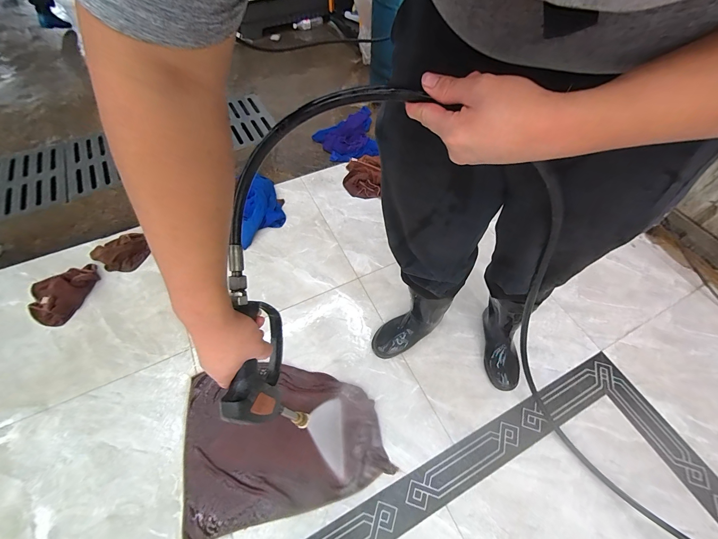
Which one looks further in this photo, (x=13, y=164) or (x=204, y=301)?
(x=13, y=164)

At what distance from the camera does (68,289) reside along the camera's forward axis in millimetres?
985

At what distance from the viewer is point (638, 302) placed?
1.083 m

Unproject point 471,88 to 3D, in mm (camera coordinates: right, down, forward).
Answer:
(95, -153, 256)

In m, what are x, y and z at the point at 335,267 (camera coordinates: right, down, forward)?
(-0.088, -0.007, 1.134)

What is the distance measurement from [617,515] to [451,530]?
16.83 inches

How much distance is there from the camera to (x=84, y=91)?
6.380 feet

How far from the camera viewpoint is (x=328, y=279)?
1108mm

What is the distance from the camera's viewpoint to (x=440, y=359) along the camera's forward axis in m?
0.957

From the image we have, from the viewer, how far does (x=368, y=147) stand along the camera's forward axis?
1.461 metres

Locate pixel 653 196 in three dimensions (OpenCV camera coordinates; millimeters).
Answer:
(365, -91, 377)

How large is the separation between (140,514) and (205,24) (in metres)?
1.023

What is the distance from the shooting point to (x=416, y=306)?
894 mm

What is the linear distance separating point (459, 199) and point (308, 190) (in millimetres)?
968

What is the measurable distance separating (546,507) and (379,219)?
1020 mm

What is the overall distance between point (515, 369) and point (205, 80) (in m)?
1.010

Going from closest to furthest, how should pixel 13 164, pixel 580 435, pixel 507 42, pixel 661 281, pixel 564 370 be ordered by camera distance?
pixel 507 42
pixel 580 435
pixel 564 370
pixel 661 281
pixel 13 164

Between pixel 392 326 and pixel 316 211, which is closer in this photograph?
pixel 392 326

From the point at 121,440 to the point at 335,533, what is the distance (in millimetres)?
613

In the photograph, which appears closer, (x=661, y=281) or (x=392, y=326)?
(x=392, y=326)

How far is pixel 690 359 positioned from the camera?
973 mm

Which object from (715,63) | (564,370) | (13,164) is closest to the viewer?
(715,63)

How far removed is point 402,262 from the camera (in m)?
0.652
